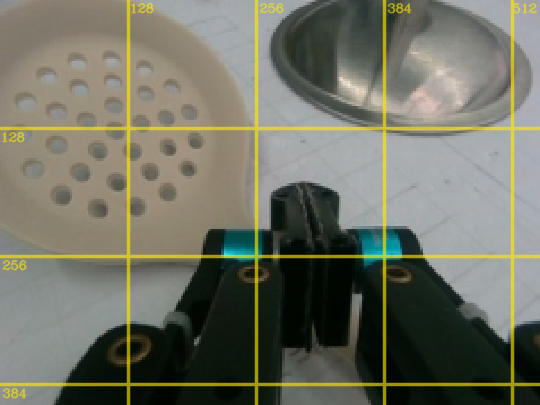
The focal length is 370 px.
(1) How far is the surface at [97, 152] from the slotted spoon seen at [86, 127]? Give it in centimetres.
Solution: 1.0 cm
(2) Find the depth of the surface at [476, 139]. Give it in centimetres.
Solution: 17.3 cm
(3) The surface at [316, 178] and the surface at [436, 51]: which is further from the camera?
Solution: the surface at [436, 51]
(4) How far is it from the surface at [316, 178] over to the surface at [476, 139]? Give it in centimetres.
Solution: 8.1 cm
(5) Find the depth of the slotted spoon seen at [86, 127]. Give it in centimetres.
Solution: 13.6 cm
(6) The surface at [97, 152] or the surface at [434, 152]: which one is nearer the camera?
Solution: the surface at [97, 152]
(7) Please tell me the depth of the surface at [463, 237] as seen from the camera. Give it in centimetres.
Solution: 14.0 cm
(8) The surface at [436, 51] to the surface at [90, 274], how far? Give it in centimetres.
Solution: 20.9 cm
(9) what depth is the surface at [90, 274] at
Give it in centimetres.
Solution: 13.0 cm
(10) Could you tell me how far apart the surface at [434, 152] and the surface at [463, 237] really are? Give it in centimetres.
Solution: 4.5 cm
